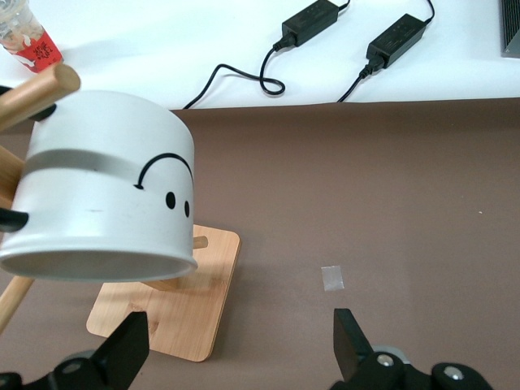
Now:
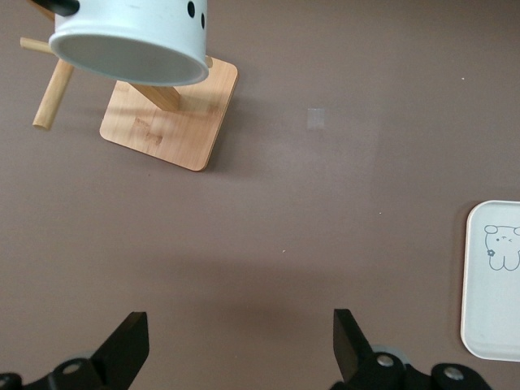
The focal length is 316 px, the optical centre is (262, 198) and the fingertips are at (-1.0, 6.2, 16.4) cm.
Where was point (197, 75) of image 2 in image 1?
[184, 268]
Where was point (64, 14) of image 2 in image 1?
[10, 230]
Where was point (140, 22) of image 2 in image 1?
[103, 227]
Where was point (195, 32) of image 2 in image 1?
[176, 224]
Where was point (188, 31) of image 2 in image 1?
[168, 225]
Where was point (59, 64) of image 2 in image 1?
[14, 279]
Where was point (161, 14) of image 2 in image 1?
[130, 213]
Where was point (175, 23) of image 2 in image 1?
[150, 219]
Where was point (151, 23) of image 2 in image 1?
[118, 226]
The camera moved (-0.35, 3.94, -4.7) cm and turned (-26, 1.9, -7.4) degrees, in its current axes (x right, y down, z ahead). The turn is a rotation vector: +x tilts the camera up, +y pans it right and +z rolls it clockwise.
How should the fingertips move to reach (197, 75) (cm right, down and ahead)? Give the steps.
Same point in image 1: (184, 268)
Lens distortion: small
With the camera's turn undone = (184, 268) rotated by (26, -1.9, 7.4) degrees = (173, 111)
Parallax in y = 111 - 75 = 36 px
Pixels from centre = 111 - 198 = -87 px
Depth = (focal length * move down - pixels from centre * move ahead) / parallax = (316 * 3.94 - (-87) * (-4.7)) / 36 = (1245.04 - 408.9) / 36 = 836.14 / 36 = 23.2 cm
Right of the camera = (x - centre x) * depth / focal length = (197 - 262) * 23.2 / 316 = -4.8 cm
Down from the camera = (y - centre y) * depth / focal length = (75 - 198) * 23.2 / 316 = -9.0 cm
From the fingertips = (right, down, depth) - fingertips = (-4.8, -9.0, 23.2) - (-1.0, 6.2, 16.4) = (-3.8, -15.2, 6.8) cm
Between the fingers? no
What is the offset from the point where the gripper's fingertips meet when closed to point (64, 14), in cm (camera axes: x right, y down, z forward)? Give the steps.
Same point in image 1: (10, 230)
Lens distortion: small
With the camera's turn undone = (10, 230) rotated by (26, -1.9, 7.4) degrees = (-23, 42)
Parallax in x = -23 - 64 = -87 px
Pixels from centre = -23 - 262 = -285 px
Depth = (focal length * move right - pixels from centre * move ahead) / parallax = (316 * (-0.35) - (-285) * (-4.7)) / (-87) = (-110.6 - 1339.5) / (-87) = -1450.1 / (-87) = 16.7 cm
Right of the camera ≈ -10.6 cm
Down from the camera ≈ -9.9 cm
From the fingertips = (right, down, depth) - fingertips = (-10.6, -9.9, 16.7) - (-1.0, 6.2, 16.4) = (-9.6, -16.1, 0.3) cm
Between the fingers? no
